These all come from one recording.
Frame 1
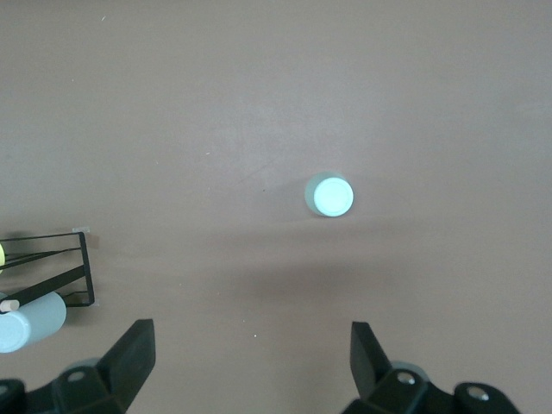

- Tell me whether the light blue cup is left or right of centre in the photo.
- Left.
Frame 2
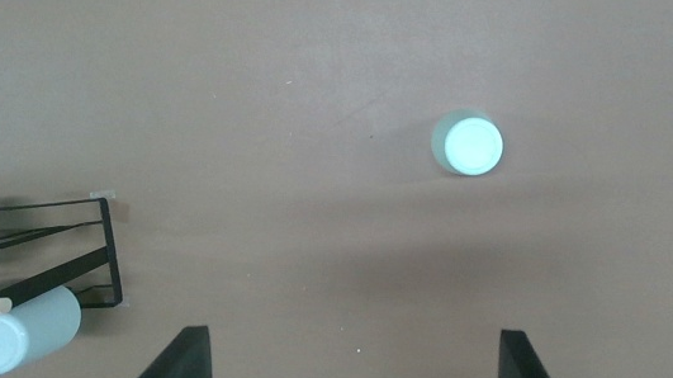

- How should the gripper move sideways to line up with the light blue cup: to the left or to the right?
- Left.
